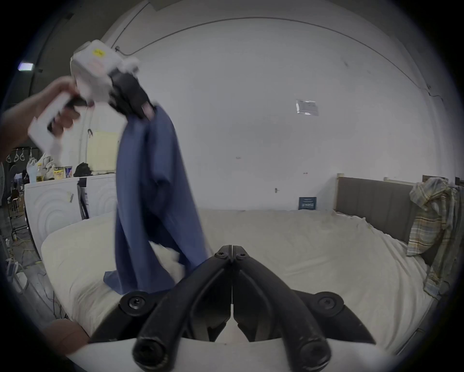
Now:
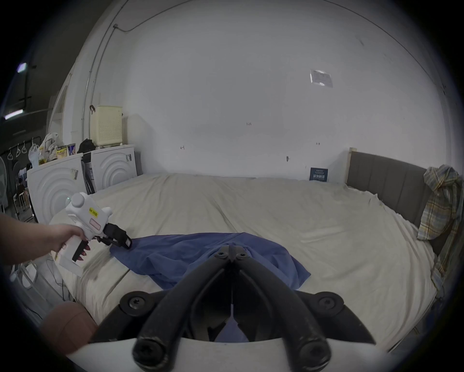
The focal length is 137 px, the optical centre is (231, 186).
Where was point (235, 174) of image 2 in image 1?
[225, 206]
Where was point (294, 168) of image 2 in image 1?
[282, 199]
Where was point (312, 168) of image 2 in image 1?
[300, 198]
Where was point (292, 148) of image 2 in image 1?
[280, 180]
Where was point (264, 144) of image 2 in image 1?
[253, 177]
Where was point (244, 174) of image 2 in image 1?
[234, 206]
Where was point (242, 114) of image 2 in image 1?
[232, 149]
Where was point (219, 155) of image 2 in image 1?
[209, 188]
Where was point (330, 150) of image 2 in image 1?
[317, 178]
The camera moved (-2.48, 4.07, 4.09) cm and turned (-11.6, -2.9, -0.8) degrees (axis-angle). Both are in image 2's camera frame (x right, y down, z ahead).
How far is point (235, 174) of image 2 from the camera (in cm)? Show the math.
Same point in image 1: (225, 206)
Lens distortion: small
Corrected for the turn = (225, 206) rotated by (11.6, 2.9, 0.8) degrees = (232, 178)
Disparity in y = 178 − 174 = 4 px, too small to triangulate
Estimated depth ≈ 122.6 cm
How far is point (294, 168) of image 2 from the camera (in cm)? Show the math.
Same point in image 1: (282, 199)
Lens distortion: small
Corrected for the turn = (282, 199) rotated by (11.6, 2.9, 0.8) degrees = (290, 172)
Disparity in x = 290 − 294 = -4 px, too small to triangulate
Estimated depth ≈ 110.5 cm
